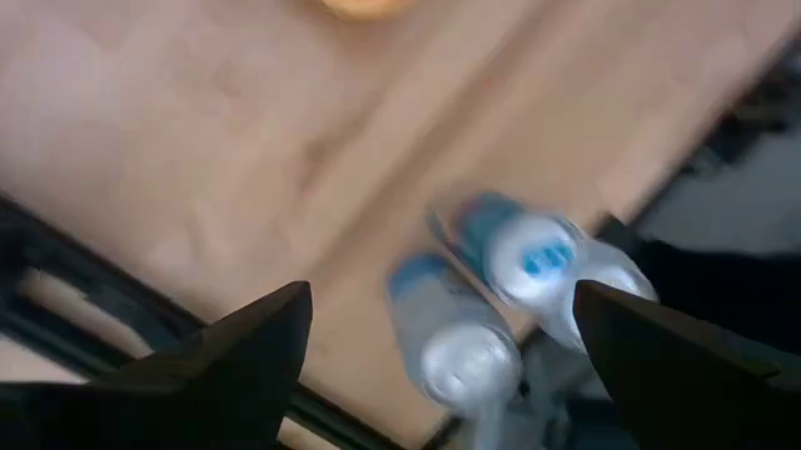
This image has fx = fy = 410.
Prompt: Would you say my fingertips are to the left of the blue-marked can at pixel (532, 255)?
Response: Yes.

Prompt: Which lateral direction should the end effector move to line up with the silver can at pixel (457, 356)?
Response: right

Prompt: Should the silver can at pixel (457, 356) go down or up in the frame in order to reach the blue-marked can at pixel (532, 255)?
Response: up

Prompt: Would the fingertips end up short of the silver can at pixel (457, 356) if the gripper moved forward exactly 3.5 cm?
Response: Yes.

